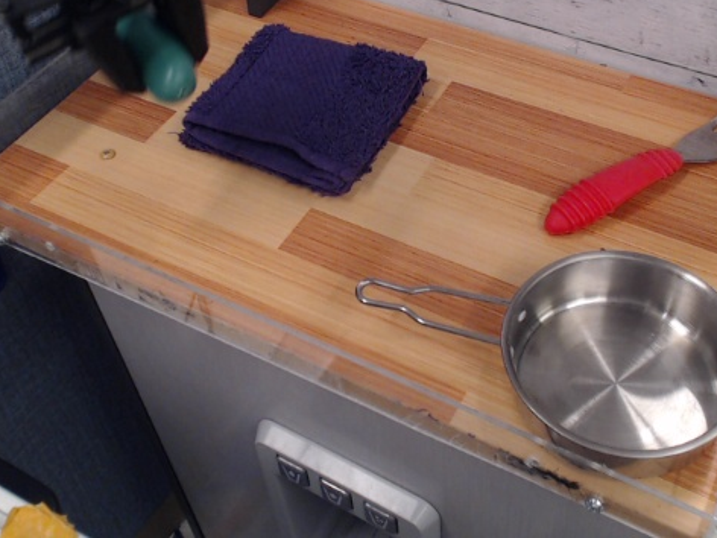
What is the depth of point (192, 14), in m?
0.409
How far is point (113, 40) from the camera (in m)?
0.391
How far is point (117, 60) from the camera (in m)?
0.400
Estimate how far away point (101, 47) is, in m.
0.390
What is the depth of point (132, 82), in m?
0.416
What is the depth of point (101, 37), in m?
0.387
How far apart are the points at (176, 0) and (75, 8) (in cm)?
4.2
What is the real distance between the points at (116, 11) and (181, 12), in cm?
2.7
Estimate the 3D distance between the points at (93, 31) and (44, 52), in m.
0.024
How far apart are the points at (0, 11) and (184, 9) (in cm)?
7.4
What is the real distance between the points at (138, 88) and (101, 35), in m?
0.040
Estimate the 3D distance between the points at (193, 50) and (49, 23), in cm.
6.4
